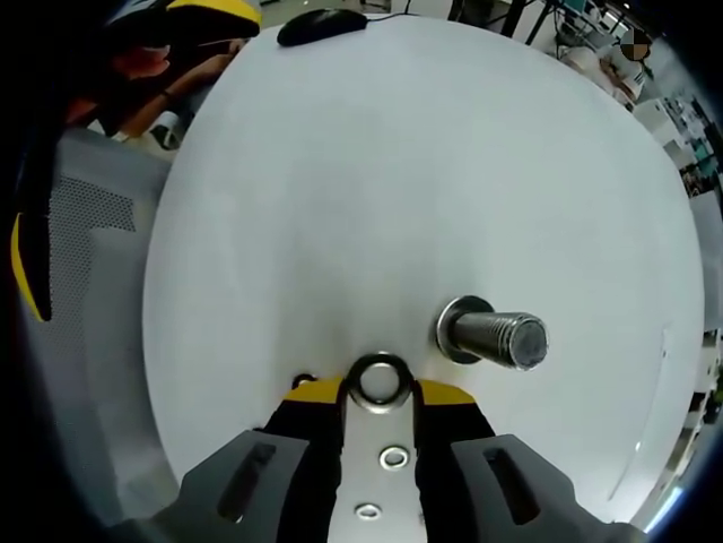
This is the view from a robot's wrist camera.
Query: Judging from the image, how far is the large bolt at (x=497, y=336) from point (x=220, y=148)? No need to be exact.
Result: ~222 mm
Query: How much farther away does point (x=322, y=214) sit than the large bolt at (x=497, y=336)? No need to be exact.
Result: Something like 69 mm.
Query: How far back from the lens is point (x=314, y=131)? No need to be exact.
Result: Depth: 147 mm.
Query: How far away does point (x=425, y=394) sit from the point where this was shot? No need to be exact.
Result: Its depth is about 88 mm.
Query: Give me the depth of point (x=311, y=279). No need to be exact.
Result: 132 mm or so.
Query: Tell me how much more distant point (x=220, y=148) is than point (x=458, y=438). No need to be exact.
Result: Around 89 mm deeper.
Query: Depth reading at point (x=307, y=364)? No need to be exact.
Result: 126 mm or so.
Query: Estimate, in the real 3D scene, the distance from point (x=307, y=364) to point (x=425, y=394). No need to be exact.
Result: 69 mm or so.
